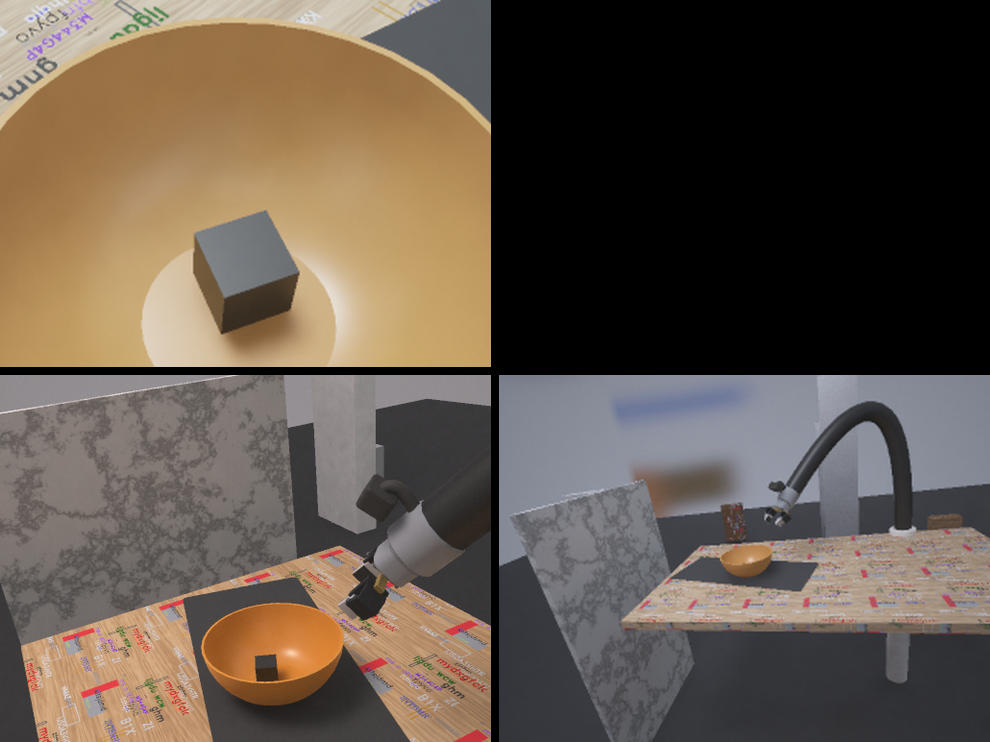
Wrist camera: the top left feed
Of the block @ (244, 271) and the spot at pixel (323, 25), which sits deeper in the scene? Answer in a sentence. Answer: Between the spot at pixel (323, 25) and the block @ (244, 271), the one that lies farther from the camera is the spot at pixel (323, 25).
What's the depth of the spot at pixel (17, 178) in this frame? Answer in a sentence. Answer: The spot at pixel (17, 178) appears at a camera distance of 0.250 m.
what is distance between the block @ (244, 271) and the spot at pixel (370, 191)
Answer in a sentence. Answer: The estimated distance from the spot at pixel (370, 191) to the block @ (244, 271) is 0.065 m.
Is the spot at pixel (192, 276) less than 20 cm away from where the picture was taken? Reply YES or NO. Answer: NO
